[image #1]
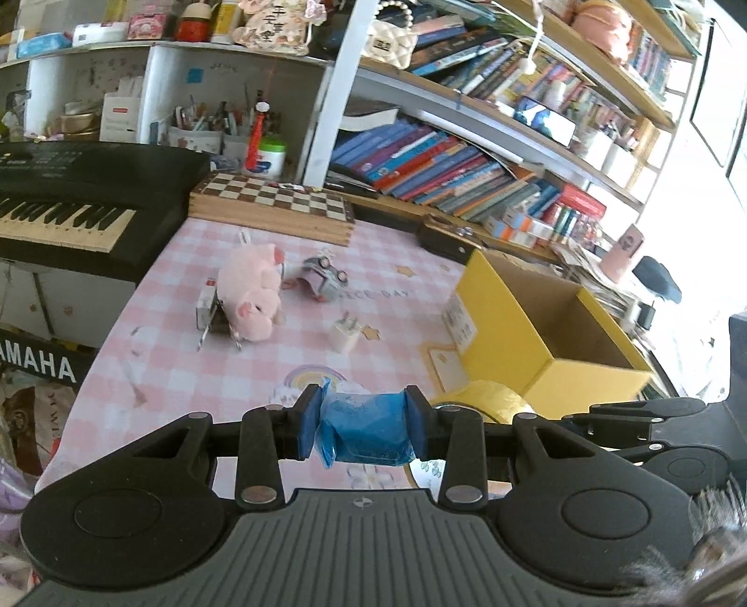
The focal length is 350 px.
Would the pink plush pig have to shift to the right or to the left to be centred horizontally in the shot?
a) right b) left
a
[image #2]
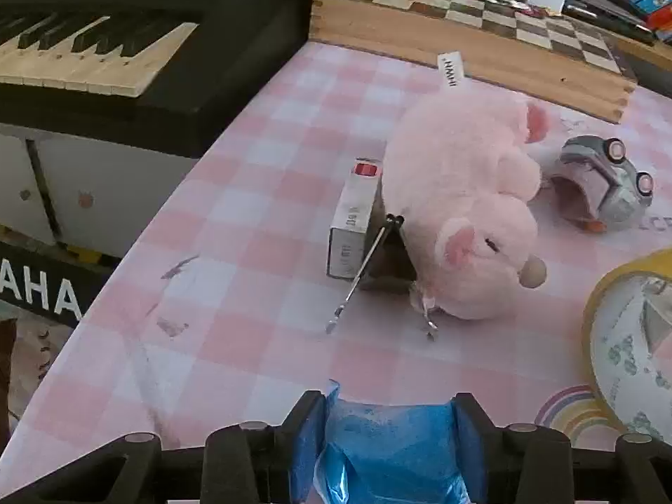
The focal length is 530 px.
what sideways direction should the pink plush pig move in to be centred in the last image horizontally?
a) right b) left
b
